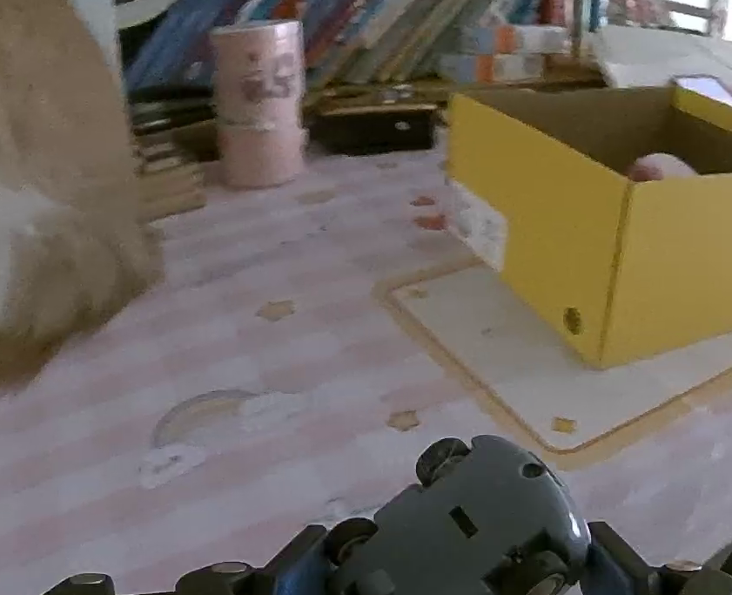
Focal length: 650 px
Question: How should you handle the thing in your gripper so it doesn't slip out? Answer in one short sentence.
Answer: Keep a firm but gentle grip on its sides and move it slowly.

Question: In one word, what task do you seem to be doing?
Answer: Tidying

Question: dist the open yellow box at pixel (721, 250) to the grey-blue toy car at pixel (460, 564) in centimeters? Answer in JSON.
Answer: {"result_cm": 31.2}

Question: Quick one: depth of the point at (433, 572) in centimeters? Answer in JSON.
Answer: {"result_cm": 12.0}

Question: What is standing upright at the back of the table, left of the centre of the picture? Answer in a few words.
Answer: A pink cylindrical container

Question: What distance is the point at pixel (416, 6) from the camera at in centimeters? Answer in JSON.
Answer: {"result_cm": 85.5}

